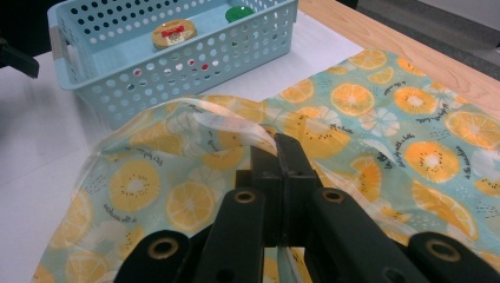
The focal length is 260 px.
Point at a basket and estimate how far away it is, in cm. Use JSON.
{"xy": [124, 76], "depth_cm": 26.8}
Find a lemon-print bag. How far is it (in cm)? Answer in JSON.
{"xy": [397, 140], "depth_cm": 26.8}
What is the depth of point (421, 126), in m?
0.274
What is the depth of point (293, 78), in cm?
34.6
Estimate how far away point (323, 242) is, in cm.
6.3
